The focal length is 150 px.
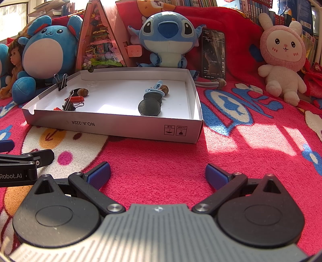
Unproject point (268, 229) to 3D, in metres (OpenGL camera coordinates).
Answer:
(0.039, -0.036, -0.033)

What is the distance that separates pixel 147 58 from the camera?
0.371m

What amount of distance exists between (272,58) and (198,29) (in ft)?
0.780

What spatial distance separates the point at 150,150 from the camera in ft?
0.565

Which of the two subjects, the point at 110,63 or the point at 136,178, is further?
the point at 110,63

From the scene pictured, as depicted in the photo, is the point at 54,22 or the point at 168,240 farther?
the point at 54,22

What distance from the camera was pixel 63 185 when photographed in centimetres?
7.4

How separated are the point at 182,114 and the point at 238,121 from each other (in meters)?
0.093

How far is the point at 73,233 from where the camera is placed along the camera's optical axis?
3.5cm

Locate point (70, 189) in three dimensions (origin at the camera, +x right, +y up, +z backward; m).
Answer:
(-0.055, -0.038, -0.076)

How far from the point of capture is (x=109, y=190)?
0.128 m

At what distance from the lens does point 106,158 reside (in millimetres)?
160

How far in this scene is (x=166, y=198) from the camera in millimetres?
125

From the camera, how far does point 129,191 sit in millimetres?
129

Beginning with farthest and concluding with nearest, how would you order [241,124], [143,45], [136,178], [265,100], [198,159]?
[143,45]
[265,100]
[241,124]
[198,159]
[136,178]

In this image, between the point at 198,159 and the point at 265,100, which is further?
the point at 265,100

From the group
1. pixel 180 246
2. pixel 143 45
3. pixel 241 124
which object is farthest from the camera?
pixel 143 45

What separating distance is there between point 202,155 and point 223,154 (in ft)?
0.089

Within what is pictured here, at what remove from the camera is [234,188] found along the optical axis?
0.221ft

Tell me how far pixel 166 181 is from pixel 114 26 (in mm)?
376

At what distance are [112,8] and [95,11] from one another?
0.201 ft

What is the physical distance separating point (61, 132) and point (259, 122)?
12.75 inches

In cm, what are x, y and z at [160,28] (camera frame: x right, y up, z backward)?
(0.3, 22.8, -28.9)
